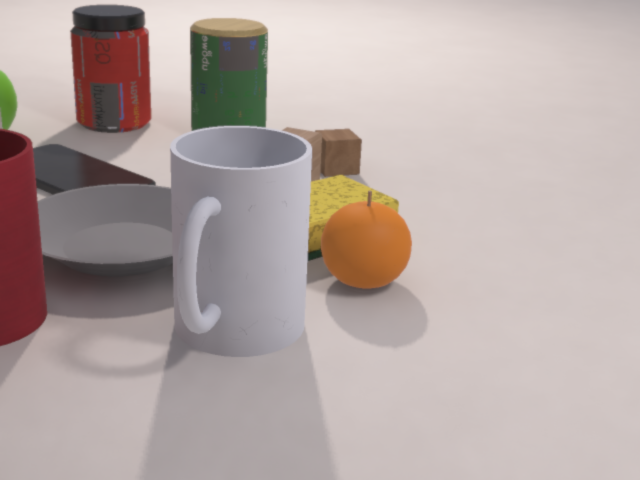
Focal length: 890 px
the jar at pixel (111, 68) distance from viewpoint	85.0 centimeters
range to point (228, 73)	82.8 centimeters
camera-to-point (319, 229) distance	62.4 centimeters
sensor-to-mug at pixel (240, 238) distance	47.7 centimeters
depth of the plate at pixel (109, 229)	65.4 centimeters
